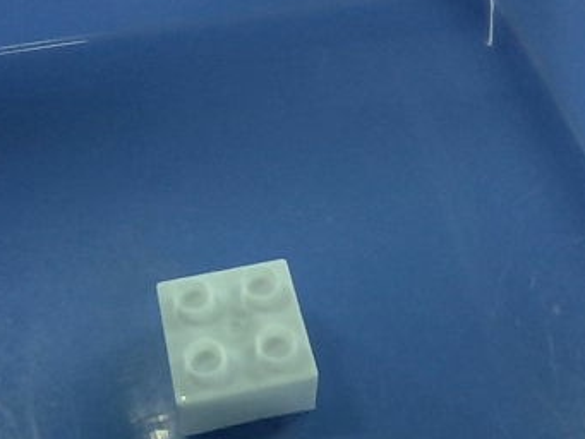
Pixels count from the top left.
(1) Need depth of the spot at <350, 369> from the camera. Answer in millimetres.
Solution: 196mm
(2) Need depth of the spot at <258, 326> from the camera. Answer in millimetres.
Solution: 179mm
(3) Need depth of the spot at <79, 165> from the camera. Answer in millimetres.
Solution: 232mm
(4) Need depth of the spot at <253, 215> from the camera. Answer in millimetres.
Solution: 223mm
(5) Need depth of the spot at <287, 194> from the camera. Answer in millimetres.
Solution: 228mm
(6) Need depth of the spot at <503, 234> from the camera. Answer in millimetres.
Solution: 221mm
